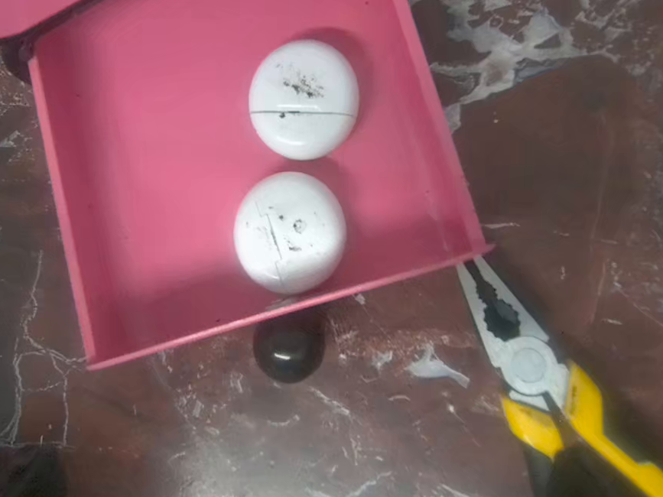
1. Find how much deeper the spot at pixel x=44, y=438 is than the spot at pixel x=310, y=170 in this image. (Unit: meters) Format: JSON
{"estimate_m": 0.036}
2. distance camera the spot at pixel x=585, y=107
(Unit: meters) Format: JSON
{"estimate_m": 0.224}
3. I want to know how far the spot at pixel x=585, y=107 is from the spot at pixel x=44, y=438. (Unit: meters) Format: JSON
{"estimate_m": 0.301}
